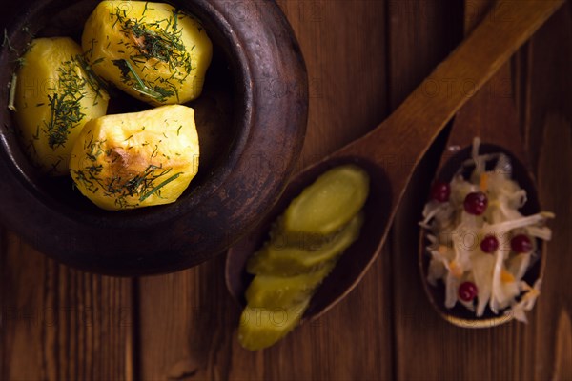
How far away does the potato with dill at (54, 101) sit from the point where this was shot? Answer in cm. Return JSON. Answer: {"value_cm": 42.5}
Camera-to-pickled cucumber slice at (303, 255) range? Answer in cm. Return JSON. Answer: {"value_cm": 50.9}
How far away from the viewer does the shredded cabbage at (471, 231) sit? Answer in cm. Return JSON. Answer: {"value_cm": 53.6}
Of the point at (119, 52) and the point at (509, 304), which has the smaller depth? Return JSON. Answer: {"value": "point at (119, 52)"}
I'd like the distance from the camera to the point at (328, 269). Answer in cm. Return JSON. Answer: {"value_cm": 52.7}
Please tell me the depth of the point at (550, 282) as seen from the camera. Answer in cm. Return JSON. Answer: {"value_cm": 55.6}
